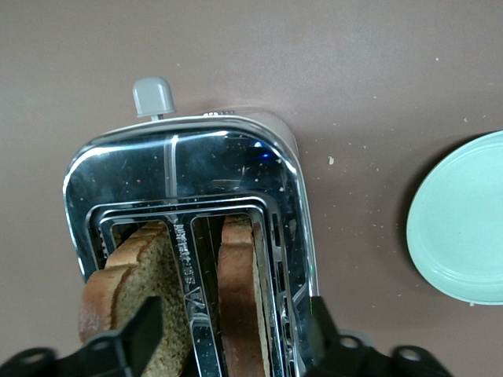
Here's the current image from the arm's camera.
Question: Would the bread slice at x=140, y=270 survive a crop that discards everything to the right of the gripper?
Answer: yes

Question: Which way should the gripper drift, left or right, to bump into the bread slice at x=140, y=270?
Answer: left

